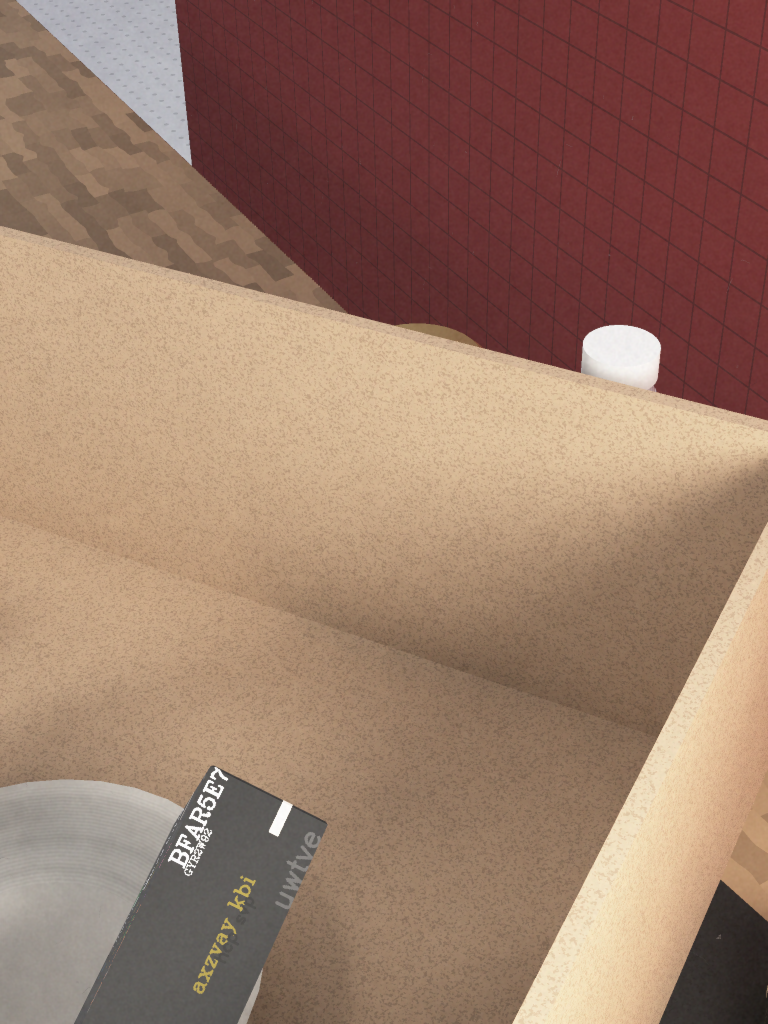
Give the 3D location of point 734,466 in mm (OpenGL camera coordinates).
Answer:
(127, 16, -575)

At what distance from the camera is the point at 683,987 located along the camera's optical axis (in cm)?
57.9

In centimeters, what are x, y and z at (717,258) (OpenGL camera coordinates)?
(19.2, 14.6, -91.3)

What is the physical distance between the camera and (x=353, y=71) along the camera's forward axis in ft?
4.085

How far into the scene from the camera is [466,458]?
633 millimetres

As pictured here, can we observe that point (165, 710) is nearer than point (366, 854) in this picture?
No

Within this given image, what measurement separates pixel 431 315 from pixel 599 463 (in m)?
0.676

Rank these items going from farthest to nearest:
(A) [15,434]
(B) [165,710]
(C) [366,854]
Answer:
(A) [15,434] > (B) [165,710] > (C) [366,854]

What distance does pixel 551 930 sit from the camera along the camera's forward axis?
0.597 meters

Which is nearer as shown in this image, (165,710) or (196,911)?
(196,911)

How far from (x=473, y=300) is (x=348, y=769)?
599mm

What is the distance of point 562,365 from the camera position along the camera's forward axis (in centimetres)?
110.7

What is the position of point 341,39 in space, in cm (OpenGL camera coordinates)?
(-3.3, 37.1, -124.6)

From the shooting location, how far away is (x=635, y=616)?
2.097 feet

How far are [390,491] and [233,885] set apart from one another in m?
0.245

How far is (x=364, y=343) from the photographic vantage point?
0.623m

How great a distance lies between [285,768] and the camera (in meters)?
0.663

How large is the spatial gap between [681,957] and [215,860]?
0.207 m

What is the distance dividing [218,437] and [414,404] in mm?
106

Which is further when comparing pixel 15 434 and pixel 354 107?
pixel 354 107

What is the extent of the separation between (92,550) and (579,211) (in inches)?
16.66

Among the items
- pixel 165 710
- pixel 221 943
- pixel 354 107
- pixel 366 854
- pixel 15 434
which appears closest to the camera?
pixel 221 943

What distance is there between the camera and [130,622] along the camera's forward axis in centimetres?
73.6
